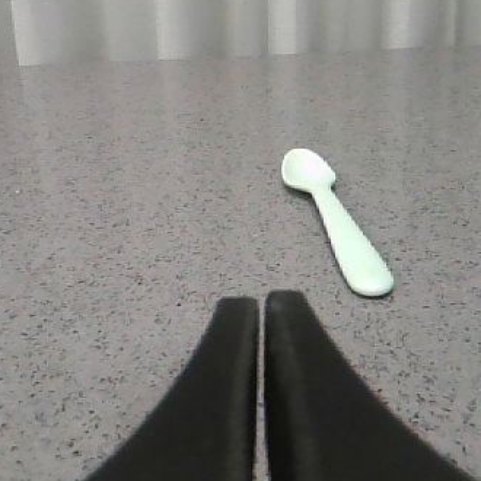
Laterally, the spoon at (337, 223) lies away from the gripper tips by 0.05 m right.
To be level with the spoon at (337, 223), the gripper must still advance 0.25 m.
